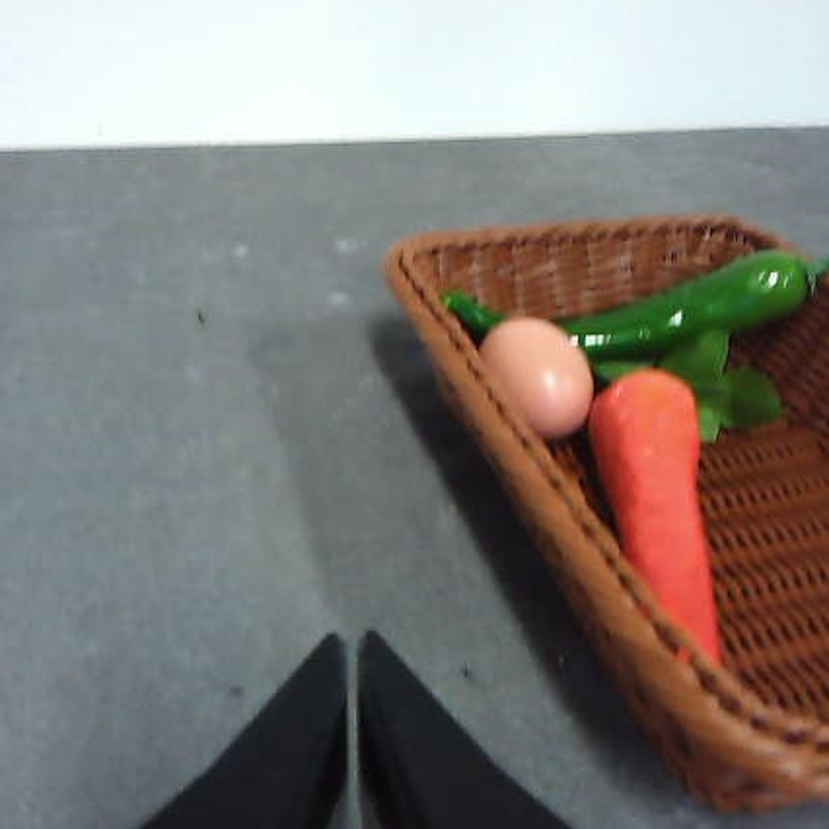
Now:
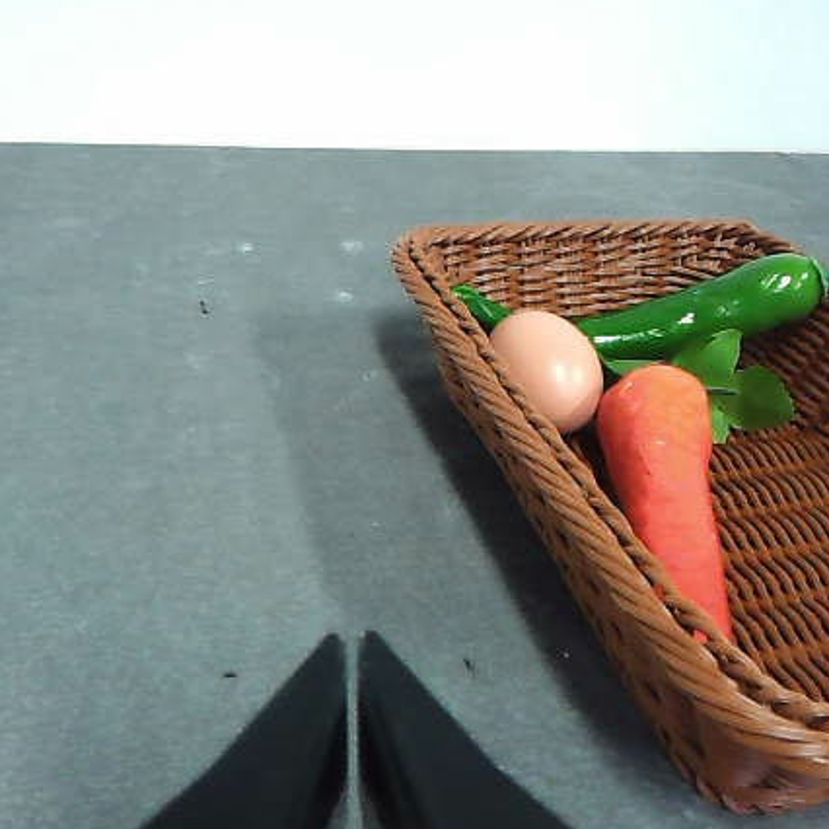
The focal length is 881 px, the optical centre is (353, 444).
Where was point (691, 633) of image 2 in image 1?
[675, 651]
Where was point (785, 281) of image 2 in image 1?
[772, 278]
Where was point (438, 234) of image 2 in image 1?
[428, 241]
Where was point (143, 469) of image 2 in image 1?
[146, 487]
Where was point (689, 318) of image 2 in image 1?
[678, 317]
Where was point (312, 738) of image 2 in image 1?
on the gripper
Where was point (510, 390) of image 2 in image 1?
[500, 405]
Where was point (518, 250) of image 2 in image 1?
[508, 252]
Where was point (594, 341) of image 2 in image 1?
[584, 344]
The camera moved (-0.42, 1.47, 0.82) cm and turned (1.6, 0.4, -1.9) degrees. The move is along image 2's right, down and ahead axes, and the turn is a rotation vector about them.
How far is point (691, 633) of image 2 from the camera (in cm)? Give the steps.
Same point in image 1: (675, 651)
Lens distortion: small
Corrected for the turn = (675, 651) rotated by (-1.6, -0.4, 1.9) degrees = (663, 687)
Parallax in y = 687 - 633 = 54 px
Pixels from centre = 687 - 444 = 243 px
Depth = (focal length * move down - pixels from centre * move ahead) / parallax = (881 * 1.47 - 243 * 0.82) / 54 = (1295.07 - 199.26) / 54 = 1095.81 / 54 = 20.3 cm
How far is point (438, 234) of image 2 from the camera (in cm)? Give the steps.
Same point in image 1: (428, 241)
Lens distortion: small
Corrected for the turn = (428, 241) rotated by (-1.6, -0.4, 1.9) degrees = (428, 269)
Parallax in y = 269 - 234 = 35 px
Pixels from centre = 269 - 444 = -175 px
Depth = (focal length * move down - pixels from centre * move ahead) / parallax = (881 * 1.47 - (-175) * 0.82) / 35 = (1295.07 - (-143.5)) / 35 = 1438.57 / 35 = 41.1 cm
